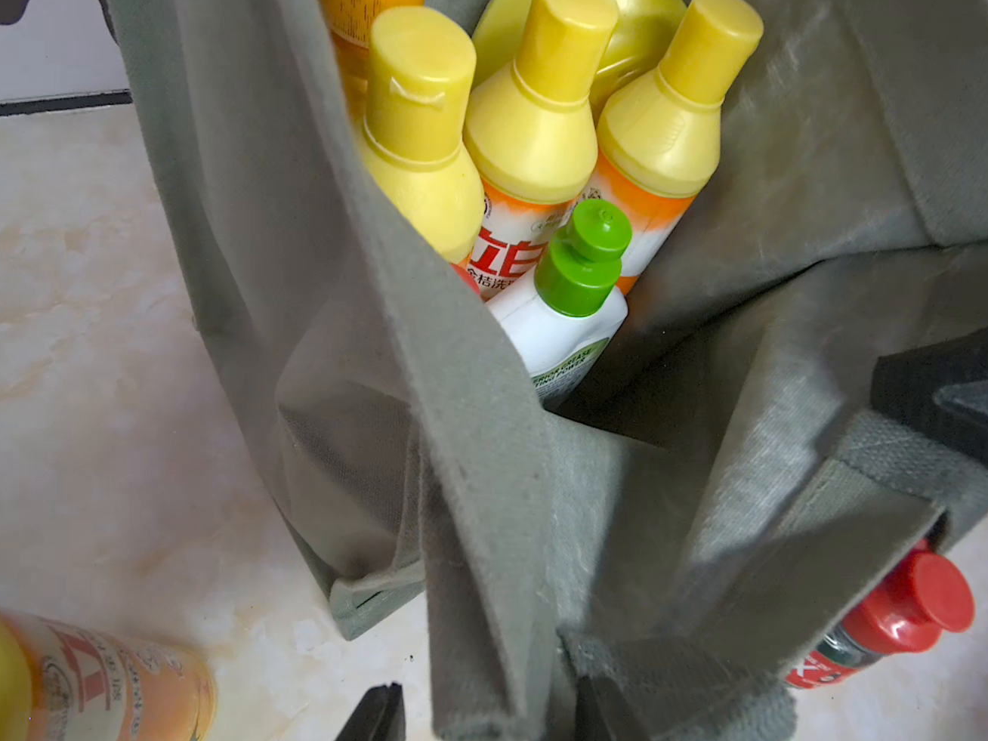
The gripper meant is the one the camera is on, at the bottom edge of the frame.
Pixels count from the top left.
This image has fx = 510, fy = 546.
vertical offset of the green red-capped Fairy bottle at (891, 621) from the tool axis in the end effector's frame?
down by 28mm
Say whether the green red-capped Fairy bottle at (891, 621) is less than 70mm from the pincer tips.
nope
